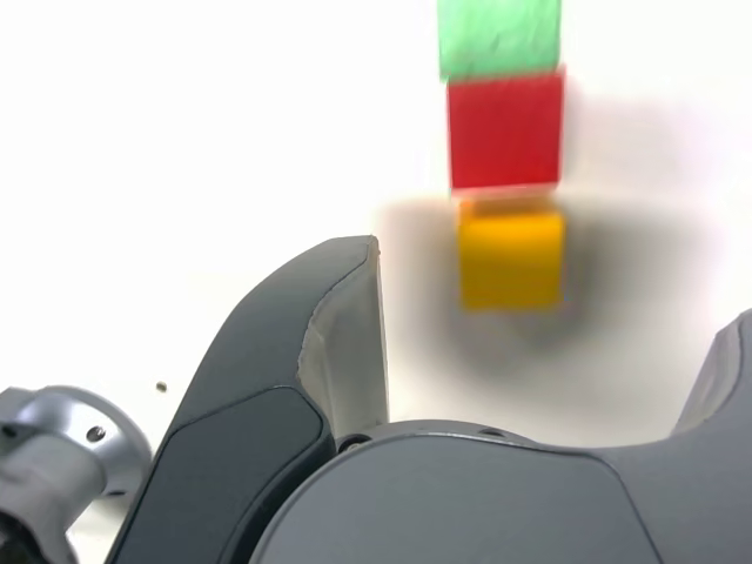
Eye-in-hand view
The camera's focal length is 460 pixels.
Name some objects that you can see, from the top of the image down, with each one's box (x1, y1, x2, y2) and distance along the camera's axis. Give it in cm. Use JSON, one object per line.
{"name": "green block", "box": [438, 0, 560, 81], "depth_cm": 15.4}
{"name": "red block", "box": [448, 72, 564, 190], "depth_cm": 16.5}
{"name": "yellow block", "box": [458, 200, 565, 310], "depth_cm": 18.7}

